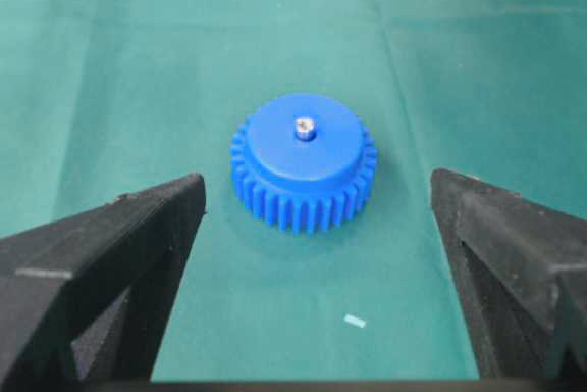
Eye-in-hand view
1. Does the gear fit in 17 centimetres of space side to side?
Yep
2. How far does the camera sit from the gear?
~40.0 centimetres
